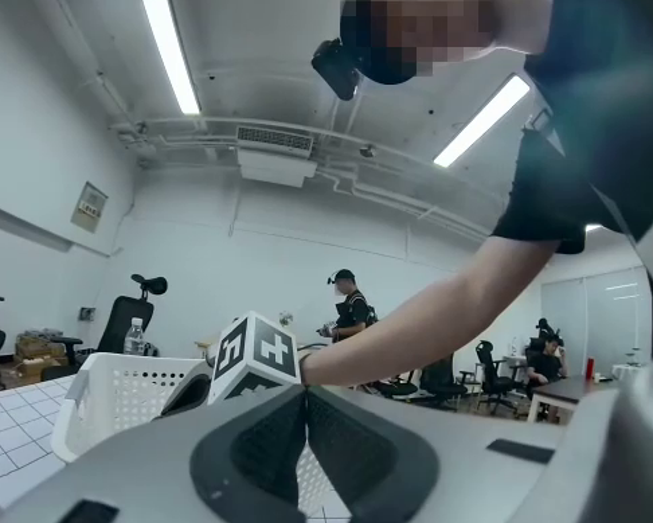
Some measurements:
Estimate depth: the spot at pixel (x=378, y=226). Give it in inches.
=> Somewhere near 124.7 inches.
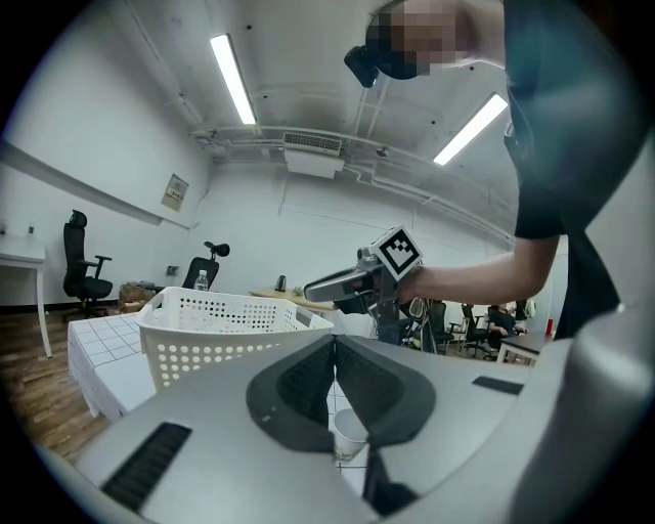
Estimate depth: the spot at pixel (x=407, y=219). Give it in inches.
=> Somewhere near 114.3 inches.
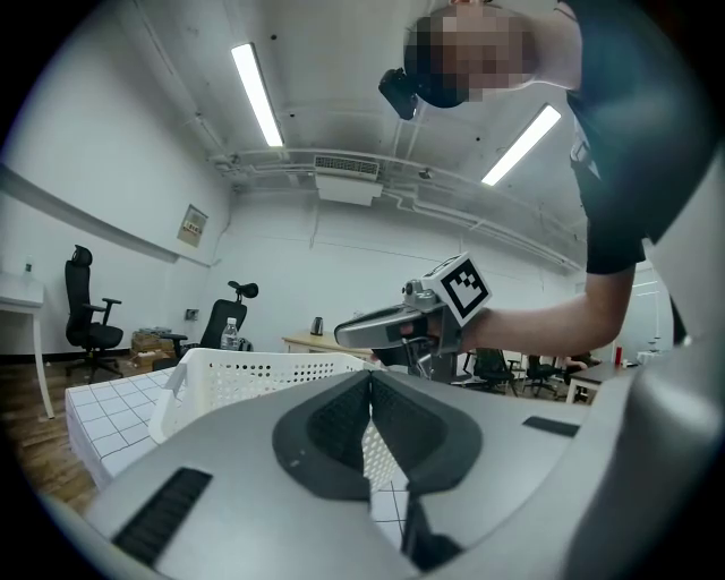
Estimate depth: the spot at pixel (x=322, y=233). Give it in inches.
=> Somewhere near 109.2 inches.
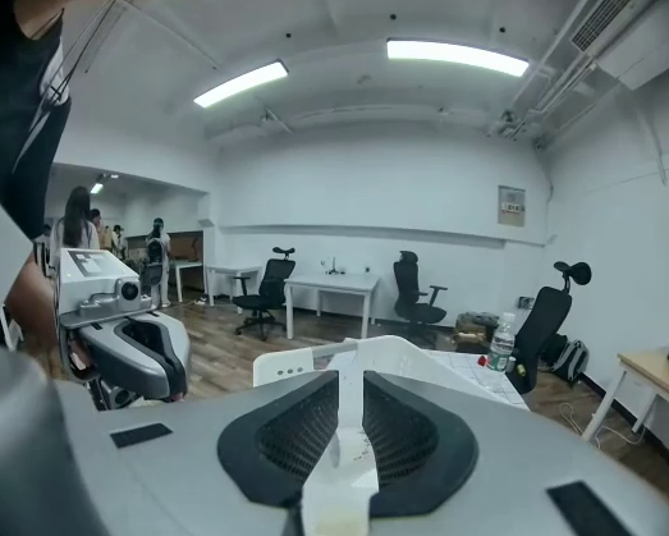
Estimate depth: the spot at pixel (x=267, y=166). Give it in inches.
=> Somewhere near 121.7 inches.
